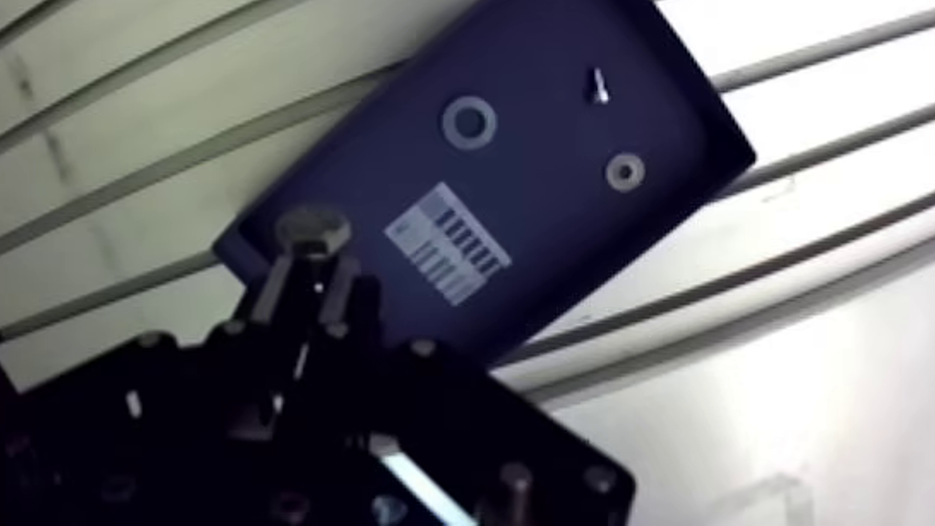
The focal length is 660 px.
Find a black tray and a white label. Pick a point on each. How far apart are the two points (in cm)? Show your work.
Black tray: at (545, 233), depth ≈ 29.7 cm
White label: at (437, 232), depth ≈ 29.8 cm
Offset across the image ≈ 4.9 cm
Depth offset = 29.8 - 29.7 = 0.1 cm
Total distance = √(offset across the image² + depth offset²) = √(4.9² + 0.1²) = 4.9 cm
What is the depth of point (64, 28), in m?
0.273
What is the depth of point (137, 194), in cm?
30.2
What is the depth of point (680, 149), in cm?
28.2
